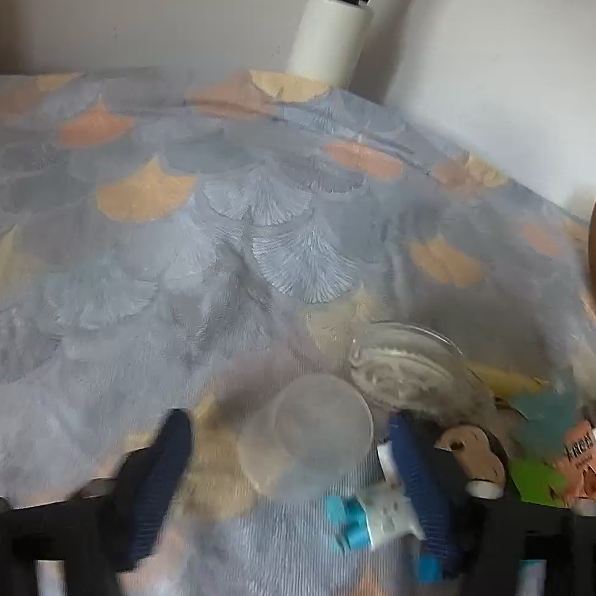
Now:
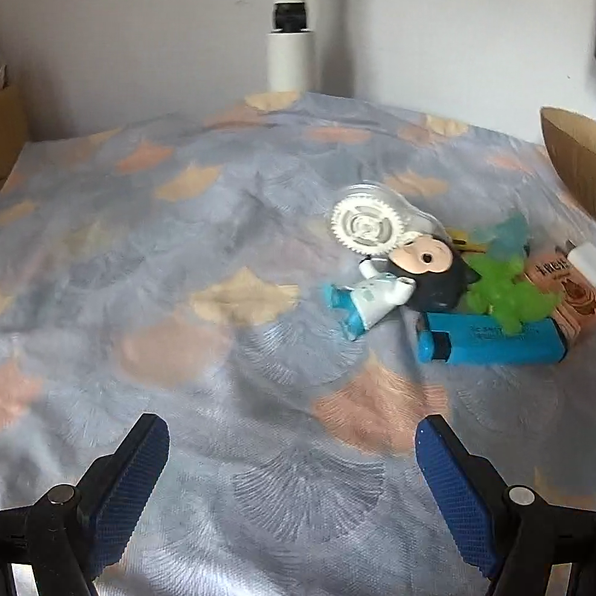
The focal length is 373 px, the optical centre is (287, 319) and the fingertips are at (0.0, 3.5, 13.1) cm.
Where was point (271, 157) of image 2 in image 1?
[271, 184]
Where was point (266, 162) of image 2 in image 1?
[262, 193]
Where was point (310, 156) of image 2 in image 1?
[326, 195]
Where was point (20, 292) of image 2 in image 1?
out of view
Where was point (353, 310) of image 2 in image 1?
[361, 532]
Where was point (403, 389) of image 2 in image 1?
out of view
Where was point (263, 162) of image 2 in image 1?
[258, 190]
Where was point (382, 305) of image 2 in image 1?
[401, 534]
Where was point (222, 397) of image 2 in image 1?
out of view
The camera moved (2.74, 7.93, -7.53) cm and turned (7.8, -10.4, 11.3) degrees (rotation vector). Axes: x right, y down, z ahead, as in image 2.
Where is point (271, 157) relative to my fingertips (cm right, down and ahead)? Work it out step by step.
In image 1: (271, 184)
Lens distortion: too large to triangulate
Estimated depth ~ 27.1 cm
Right of the camera ~ -1.3 cm
Down from the camera ~ -12.6 cm
From the fingertips = (right, down, depth) - fingertips = (-1.3, -12.6, 27.1) - (0.0, 3.5, 13.1) = (-1.3, -16.1, 14.0) cm
If I closed now, would that point be between the fingertips? no
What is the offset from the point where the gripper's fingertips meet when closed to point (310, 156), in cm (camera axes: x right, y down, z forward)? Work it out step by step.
In image 1: (326, 195)
Lens distortion: too large to triangulate
Estimated depth ~ 27.3 cm
Right of the camera ~ 1.8 cm
Down from the camera ~ -12.8 cm
From the fingertips = (right, down, depth) - fingertips = (1.8, -12.8, 27.3) - (0.0, 3.5, 13.1) = (1.8, -16.3, 14.2) cm
If I closed now, would that point be between the fingertips? no
